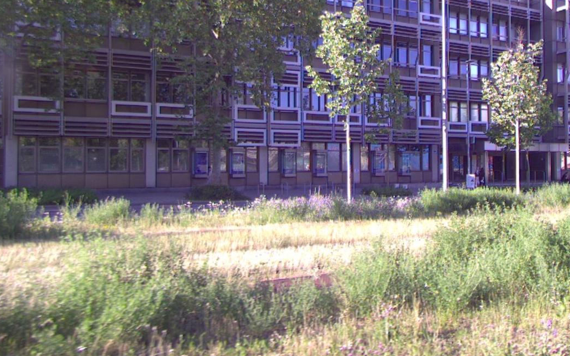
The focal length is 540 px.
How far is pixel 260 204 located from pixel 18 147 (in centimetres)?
2262

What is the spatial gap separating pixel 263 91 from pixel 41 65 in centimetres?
1103

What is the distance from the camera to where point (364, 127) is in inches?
1351

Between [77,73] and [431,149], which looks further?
[431,149]

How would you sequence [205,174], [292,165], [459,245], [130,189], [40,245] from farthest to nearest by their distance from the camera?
[292,165], [205,174], [130,189], [40,245], [459,245]

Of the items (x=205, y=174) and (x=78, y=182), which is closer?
(x=78, y=182)

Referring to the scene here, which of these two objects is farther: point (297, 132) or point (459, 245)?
point (297, 132)

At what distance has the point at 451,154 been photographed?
51.7 metres

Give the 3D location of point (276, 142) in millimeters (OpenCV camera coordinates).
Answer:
(-536, -2469, 38750)

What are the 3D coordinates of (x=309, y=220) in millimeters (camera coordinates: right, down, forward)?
(548, 876, 11657)

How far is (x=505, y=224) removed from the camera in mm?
6967

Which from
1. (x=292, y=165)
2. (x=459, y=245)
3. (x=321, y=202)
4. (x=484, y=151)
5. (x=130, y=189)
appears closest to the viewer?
(x=459, y=245)

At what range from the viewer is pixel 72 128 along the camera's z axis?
110ft

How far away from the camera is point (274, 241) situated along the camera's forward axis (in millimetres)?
8902

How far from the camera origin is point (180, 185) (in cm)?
3619

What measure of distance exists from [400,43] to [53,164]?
26500 millimetres

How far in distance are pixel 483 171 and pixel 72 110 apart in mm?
30736

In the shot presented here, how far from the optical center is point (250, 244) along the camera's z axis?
882 cm

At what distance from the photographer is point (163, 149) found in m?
43.7

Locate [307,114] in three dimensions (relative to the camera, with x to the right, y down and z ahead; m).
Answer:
(1.71, -4.52, 39.50)

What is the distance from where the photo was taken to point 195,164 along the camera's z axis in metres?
36.6

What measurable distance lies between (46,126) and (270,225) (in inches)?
1039

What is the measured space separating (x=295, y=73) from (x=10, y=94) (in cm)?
1718
